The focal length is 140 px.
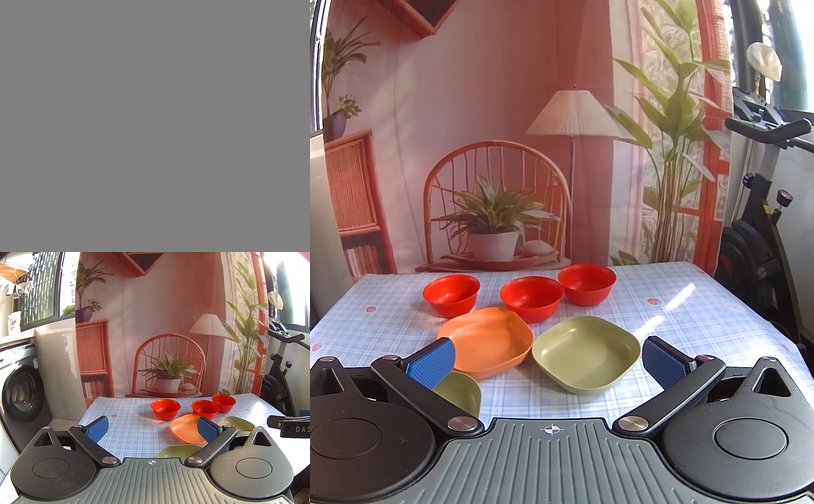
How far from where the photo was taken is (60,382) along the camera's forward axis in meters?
1.25

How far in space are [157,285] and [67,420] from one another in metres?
1.54

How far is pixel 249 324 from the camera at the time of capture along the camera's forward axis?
28.36 inches

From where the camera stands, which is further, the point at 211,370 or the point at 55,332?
the point at 55,332

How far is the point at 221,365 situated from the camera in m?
0.83

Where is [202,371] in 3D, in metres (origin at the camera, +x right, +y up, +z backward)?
(0.307, 0.073, -0.839)

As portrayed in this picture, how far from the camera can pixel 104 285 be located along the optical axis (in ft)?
2.08

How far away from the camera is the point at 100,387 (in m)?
0.84

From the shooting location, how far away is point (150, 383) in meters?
0.85

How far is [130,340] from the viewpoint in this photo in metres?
0.76

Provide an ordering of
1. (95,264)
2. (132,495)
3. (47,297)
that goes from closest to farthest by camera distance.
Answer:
(132,495), (95,264), (47,297)

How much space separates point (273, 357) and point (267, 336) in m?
0.20

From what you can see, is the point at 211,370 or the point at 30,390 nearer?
the point at 211,370

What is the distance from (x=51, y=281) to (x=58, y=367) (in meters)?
0.96

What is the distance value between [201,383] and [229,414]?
12.95 inches

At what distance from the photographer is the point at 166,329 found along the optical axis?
0.74 meters

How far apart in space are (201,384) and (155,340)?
0.39 meters

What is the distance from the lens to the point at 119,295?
66.3 centimetres

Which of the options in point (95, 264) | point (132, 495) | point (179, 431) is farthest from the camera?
point (95, 264)

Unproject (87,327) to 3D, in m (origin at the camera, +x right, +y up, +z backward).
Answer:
(-0.360, 0.311, -0.714)

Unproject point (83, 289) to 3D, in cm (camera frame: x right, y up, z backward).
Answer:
(-39.1, 53.3, -63.4)

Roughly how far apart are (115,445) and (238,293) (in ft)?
3.36

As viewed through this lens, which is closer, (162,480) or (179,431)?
(162,480)
